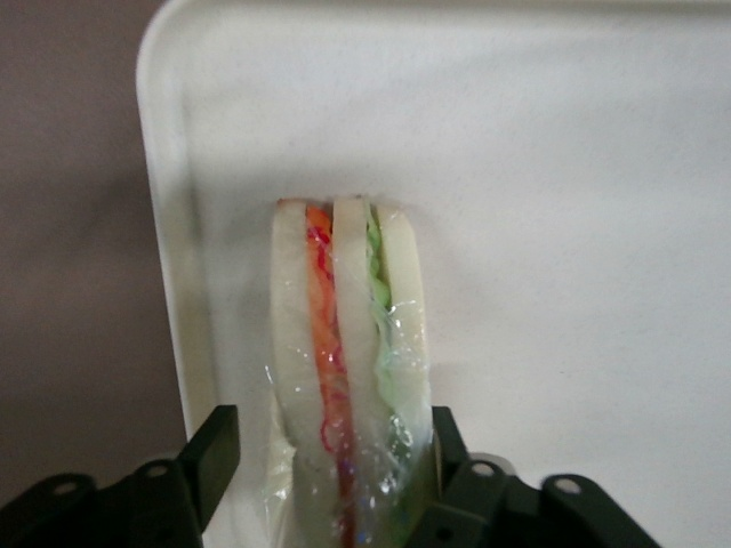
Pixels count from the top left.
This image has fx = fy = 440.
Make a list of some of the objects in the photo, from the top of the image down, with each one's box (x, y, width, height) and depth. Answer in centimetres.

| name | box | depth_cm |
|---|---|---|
| white tray | [137, 0, 594, 548] | 16.5 |
| plastic wrapped sandwich | [268, 198, 168, 350] | 11.9 |

